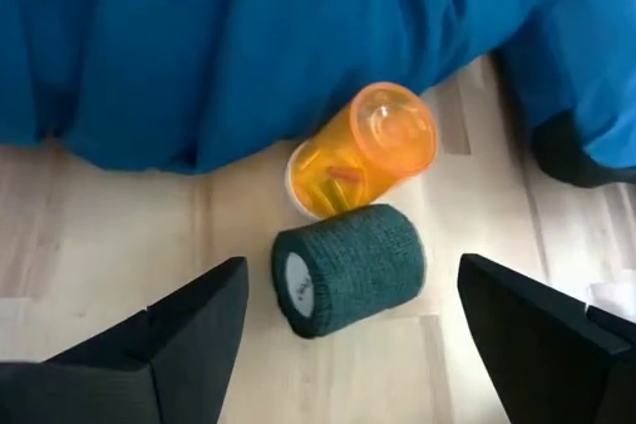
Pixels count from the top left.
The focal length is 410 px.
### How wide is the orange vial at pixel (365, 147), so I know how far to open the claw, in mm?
35 millimetres.

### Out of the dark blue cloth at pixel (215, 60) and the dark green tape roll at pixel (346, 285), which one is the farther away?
The dark green tape roll.

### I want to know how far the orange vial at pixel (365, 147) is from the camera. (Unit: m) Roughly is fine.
0.15 metres.

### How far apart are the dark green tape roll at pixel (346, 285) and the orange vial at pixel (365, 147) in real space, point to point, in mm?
50 millimetres.

